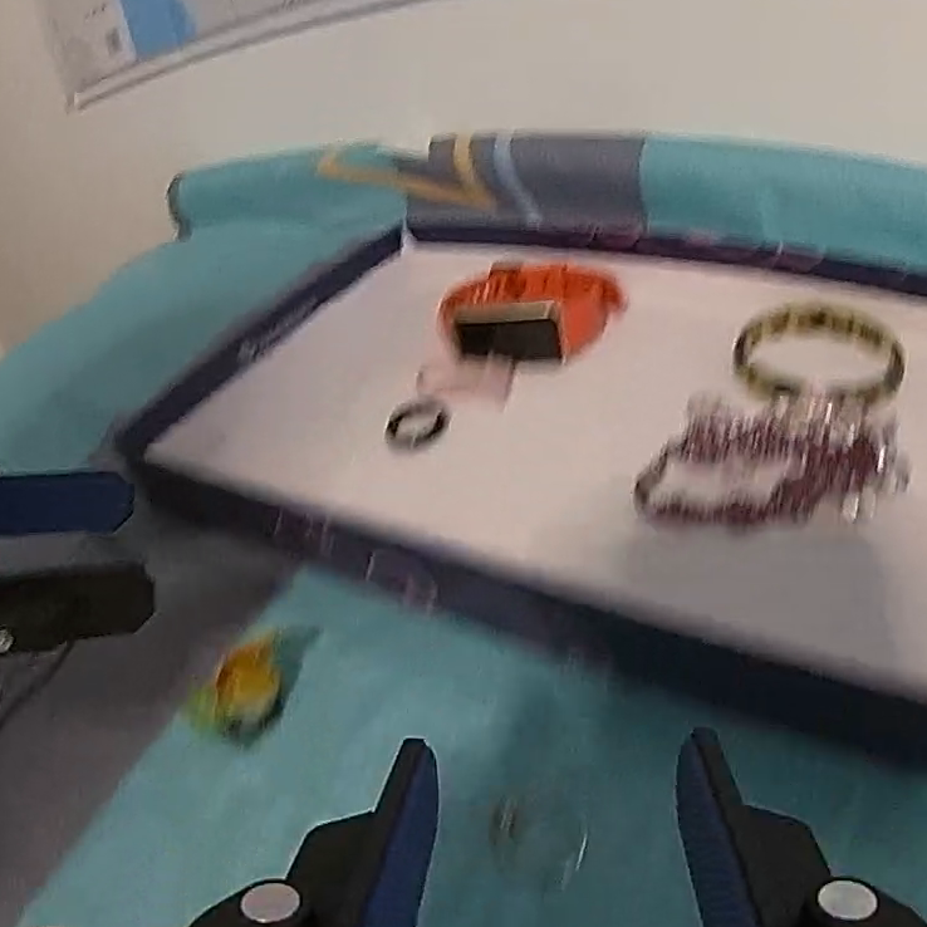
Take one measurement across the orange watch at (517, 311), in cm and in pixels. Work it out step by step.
Physical span ≈ 6.7 cm
Opposite edges: (440, 309), (612, 314)
Apparent span = √((612 − 440)² + (314 − 309)²) = 172 px
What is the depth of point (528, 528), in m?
0.225
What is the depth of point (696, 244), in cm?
28.7
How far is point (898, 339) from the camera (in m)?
0.260
